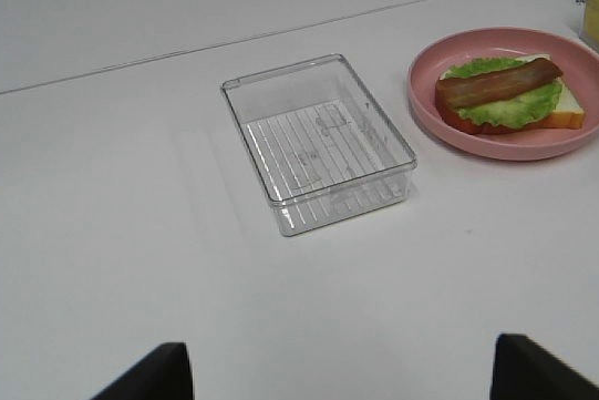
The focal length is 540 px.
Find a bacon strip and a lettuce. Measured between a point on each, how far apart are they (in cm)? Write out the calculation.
Bacon strip: pixel (486, 88), depth ≈ 55.4 cm
Lettuce: pixel (530, 106), depth ≈ 54.0 cm
Offset across the image ≈ 4.5 cm
Depth offset = 55.4 - 54.0 = 1.4 cm
Total distance = √(offset across the image² + depth offset²) = √(4.5² + 1.4²) = 4.7 cm
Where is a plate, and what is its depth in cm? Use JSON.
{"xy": [589, 79], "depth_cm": 57.9}
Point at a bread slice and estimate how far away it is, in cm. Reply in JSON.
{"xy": [567, 115], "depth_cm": 53.8}
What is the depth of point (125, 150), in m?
0.562
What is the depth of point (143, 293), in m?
0.442
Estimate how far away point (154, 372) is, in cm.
10.0
